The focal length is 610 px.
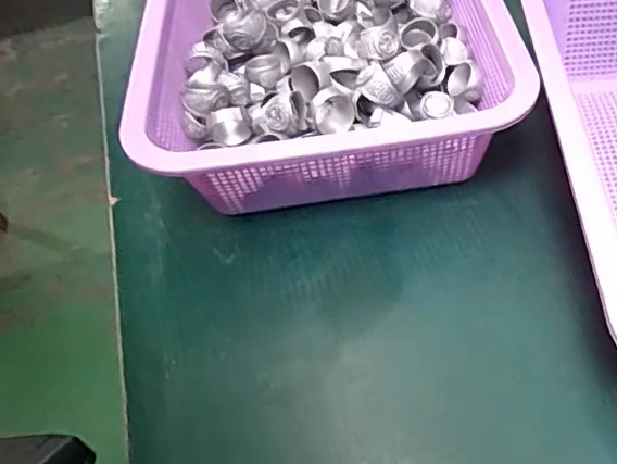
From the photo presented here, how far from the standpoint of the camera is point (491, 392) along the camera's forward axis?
296 mm

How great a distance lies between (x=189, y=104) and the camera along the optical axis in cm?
36.3

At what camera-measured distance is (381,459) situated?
11.27 inches

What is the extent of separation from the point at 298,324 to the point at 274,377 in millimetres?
33

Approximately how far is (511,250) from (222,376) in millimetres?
174

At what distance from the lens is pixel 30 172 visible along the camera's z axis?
4.748 ft

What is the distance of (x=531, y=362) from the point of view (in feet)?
0.979

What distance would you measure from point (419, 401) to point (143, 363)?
0.146 meters

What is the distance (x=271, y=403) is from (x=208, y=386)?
3.5 cm

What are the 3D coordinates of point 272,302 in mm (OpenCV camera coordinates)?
(-19, 39, 348)

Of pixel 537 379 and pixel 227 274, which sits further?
pixel 227 274

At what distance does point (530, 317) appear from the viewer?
312mm

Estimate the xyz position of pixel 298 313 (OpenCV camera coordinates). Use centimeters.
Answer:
(-0.5, 4.5, 34.3)

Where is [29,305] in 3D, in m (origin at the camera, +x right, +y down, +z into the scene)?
(-0.538, 0.143, 1.285)

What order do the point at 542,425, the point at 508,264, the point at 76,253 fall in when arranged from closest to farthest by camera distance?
the point at 542,425 → the point at 508,264 → the point at 76,253

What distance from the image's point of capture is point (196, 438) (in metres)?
0.305

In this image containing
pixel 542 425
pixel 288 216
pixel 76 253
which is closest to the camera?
pixel 542 425

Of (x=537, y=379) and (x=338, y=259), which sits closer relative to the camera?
(x=537, y=379)

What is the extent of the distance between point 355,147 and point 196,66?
0.146m

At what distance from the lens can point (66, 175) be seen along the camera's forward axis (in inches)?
55.89

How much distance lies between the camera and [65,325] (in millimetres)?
1262

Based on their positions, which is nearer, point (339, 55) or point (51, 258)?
point (339, 55)

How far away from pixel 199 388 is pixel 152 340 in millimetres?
42
